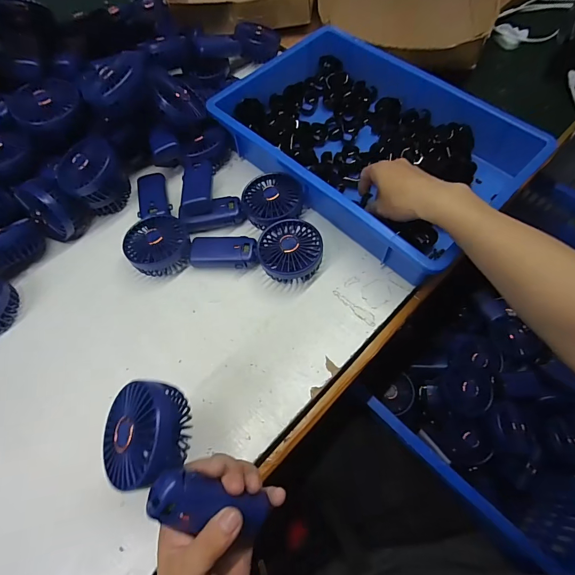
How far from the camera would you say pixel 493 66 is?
0.751m

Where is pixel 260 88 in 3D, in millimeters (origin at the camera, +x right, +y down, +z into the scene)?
(-46, -330, 600)

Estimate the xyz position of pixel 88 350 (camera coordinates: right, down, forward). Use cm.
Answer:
(-26.1, 8.2, 47.4)

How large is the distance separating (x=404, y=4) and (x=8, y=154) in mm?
833

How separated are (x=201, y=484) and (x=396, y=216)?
34.8cm

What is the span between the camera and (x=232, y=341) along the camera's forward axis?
470mm

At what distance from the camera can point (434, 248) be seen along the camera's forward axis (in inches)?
20.25

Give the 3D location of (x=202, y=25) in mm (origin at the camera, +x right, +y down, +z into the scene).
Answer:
(-172, -532, 734)

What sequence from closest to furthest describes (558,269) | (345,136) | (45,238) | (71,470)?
(558,269) → (71,470) → (45,238) → (345,136)

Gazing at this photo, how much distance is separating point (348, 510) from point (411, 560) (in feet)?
0.304

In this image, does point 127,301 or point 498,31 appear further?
point 498,31

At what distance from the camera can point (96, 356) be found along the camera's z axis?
0.471 m

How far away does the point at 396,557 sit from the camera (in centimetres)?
44.2

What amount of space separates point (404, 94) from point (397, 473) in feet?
1.975

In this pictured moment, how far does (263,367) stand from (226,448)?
100 millimetres

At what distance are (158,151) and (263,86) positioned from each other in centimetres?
21.2

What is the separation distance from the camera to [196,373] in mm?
450

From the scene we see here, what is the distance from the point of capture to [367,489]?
51.4cm

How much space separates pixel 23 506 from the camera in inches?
15.96

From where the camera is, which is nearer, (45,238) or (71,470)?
(71,470)

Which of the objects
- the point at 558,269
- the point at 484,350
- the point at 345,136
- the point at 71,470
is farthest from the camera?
the point at 484,350

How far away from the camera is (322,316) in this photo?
48.4 cm

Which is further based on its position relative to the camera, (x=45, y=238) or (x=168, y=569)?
(x=45, y=238)
